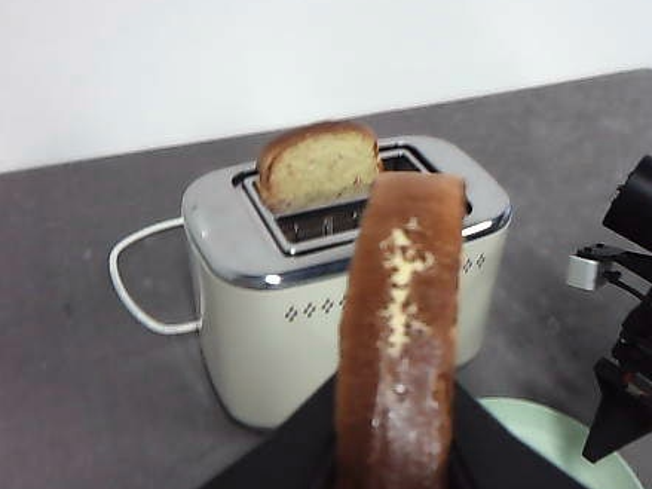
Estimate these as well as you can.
I'm trying to tell which is farther from the camera, point x=483, y=248 or the bread at x=398, y=330.
It would be point x=483, y=248.
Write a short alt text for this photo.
Robot gripper holding bread near a toaster
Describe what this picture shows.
A dark gripper holds a slice of bread in front of a cream toaster that already has a slice in one slot, with a pale green plate and part of a black robotic device on the right.
What is the true 3D distance from the bread at x=398, y=330 to point x=471, y=199 in millimetres?
It comes to 451 mm.
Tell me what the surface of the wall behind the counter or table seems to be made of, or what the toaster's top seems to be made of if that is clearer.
The toaster's top seems to be made of shiny silver metal.
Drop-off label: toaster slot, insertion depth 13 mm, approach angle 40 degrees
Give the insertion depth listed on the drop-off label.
13 mm
i need the depth for point x=426, y=97
Answer in millimetres.
Its depth is about 1054 mm.
